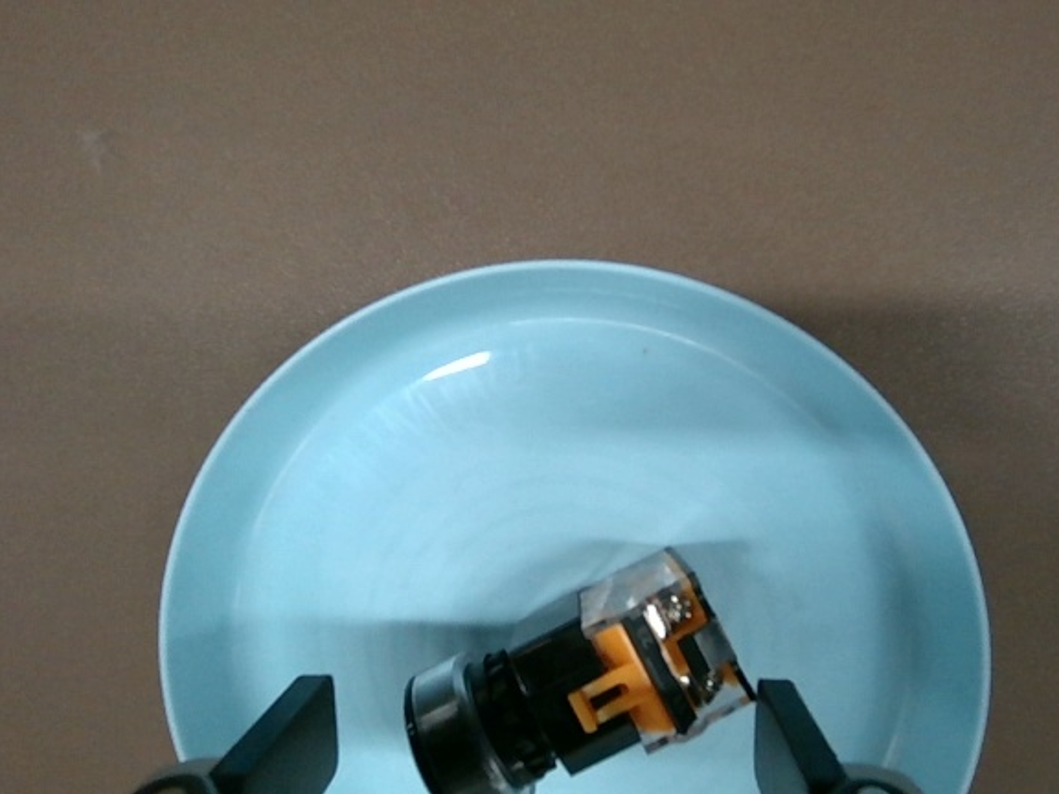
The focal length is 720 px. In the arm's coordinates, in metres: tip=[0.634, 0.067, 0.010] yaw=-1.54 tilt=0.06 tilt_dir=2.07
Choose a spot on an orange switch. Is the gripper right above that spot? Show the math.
Orange switch: at (580, 684)
Where the gripper would land: (545, 718)
Offset right in the picture ≈ 0.009 m
Offset up in the picture ≈ 0.015 m
Picture right, in the arm's axes = (cos(yaw), sin(yaw)) = (cos(-1.54), sin(-1.54)) = (0.031, -1.000)
Picture up, in the arm's axes = (-sin(yaw), cos(yaw)) = (1.000, 0.031)
Move = offset right · picture right + offset up · picture up = 0.009 · (0.031, -1.000) + 0.015 · (1.000, 0.031) = (0.015, -0.009) m
Target = tip + move = (0.634, 0.067) + (0.015, -0.009) = (0.649, 0.058) m
Length of the move = √(0.015² + (-0.009)²) = 0.017 m
Lined up (within 0.02 m)? 0.017 < 0.02, so yes
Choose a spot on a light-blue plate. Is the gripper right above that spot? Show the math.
Light-blue plate: at (364, 480)
Where the gripper would land: (545, 718)
Offset right in the picture ≈ -0.042 m
Offset up in the picture ≈ 0.054 m
Picture right, in the arm's axes = (cos(yaw), sin(yaw)) = (cos(-1.54), sin(-1.54)) = (0.031, -1.000)
Picture up, in the arm's axes = (-sin(yaw), cos(yaw)) = (1.000, 0.031)
Move = offset right · picture right + offset up · picture up = -0.042 · (0.031, -1.000) + 0.054 · (1.000, 0.031) = (0.053, 0.044) m
Target = tip + move = (0.634, 0.067) + (0.053, 0.044) = (0.687, 0.111) m
Length of the move = √(0.053² + 0.044²) = 0.069 m
Lined up (within 0.02 m)? 0.069 ≥ 0.02, so no
